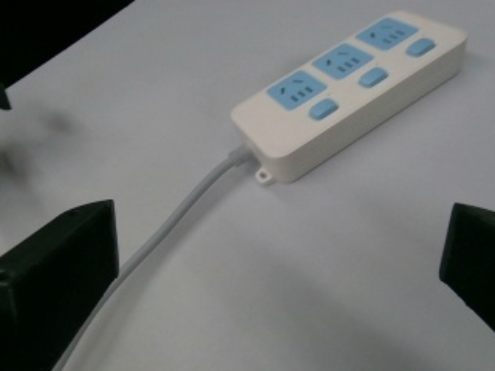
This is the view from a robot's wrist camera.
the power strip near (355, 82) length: 7in
